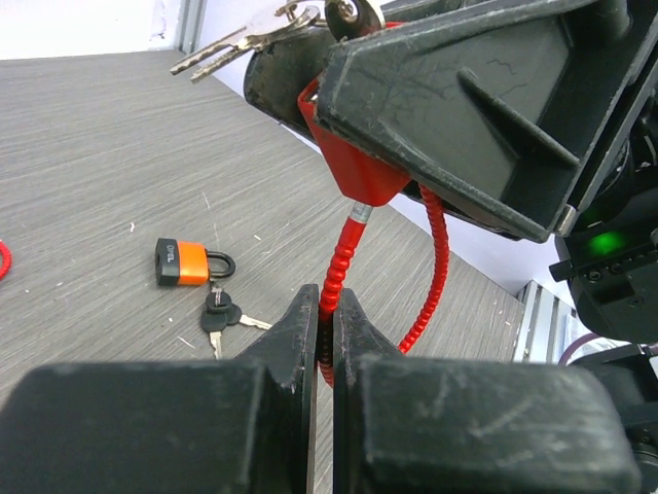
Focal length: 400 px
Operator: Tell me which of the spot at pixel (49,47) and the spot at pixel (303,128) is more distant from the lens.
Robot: spot at pixel (49,47)
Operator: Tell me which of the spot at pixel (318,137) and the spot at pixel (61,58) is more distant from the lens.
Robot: spot at pixel (61,58)
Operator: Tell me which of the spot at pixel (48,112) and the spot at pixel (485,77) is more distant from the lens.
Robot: spot at pixel (48,112)
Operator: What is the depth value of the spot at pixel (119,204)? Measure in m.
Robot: 0.405
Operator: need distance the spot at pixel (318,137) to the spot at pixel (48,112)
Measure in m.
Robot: 0.501
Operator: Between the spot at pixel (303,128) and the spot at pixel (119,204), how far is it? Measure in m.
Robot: 0.370
